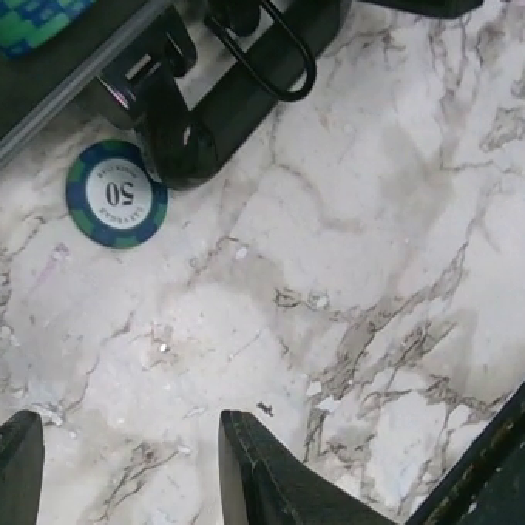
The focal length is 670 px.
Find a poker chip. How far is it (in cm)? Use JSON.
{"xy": [118, 201], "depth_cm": 24.8}
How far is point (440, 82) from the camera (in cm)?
32.8
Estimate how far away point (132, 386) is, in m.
0.25
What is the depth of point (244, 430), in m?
0.13
